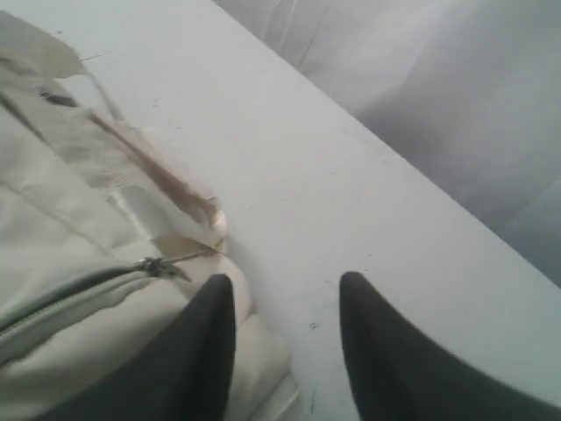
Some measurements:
Prompt: Where along the depth axis is pixel (x=165, y=386), counting from the camera in mm? A rough figure will do.
Response: around 69 mm

Prompt: Where along the depth axis is pixel (x=299, y=76), counting from the camera in mm? A rough figure will do.
Response: around 686 mm

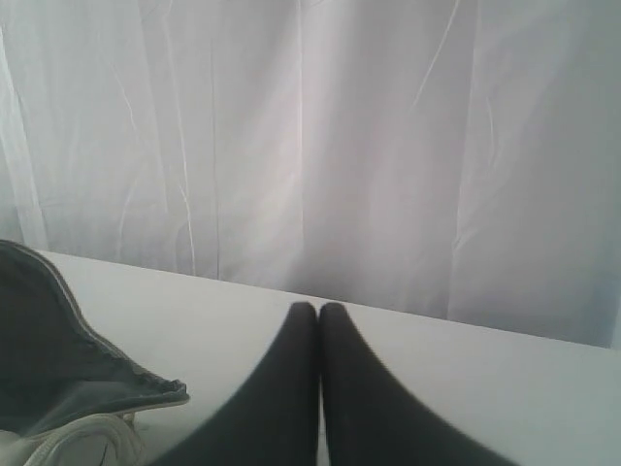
Prompt: Where along the depth axis is pixel (x=286, y=432), counting from the camera in mm? A rough figure will do.
Response: around 66 mm

Prompt: Where along the depth axis is pixel (x=451, y=447), counting from the camera in mm? A rough figure will do.
Response: around 61 mm

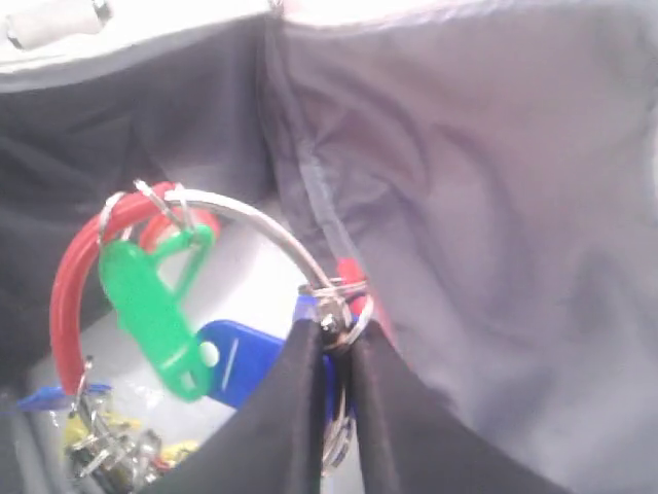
Prompt: Where along the depth axis is pixel (x=151, y=65), counting from the camera in mm? A rough figure will do.
Response: around 271 mm

Prompt: Where along the depth axis is pixel (x=435, y=320), counting from the camera in mm? A rough figure will do.
Response: around 286 mm

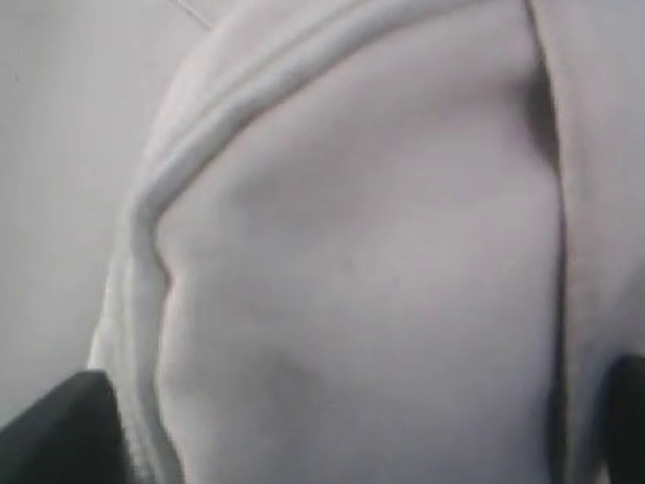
Prompt: Where along the depth axis is pixel (x=540, y=370), counting from the camera in mm? A rough figure will do.
Response: around 113 mm

Prompt: Where along the depth axis is pixel (x=578, y=95), counting from the camera in mm? A rough figure will do.
Response: around 113 mm

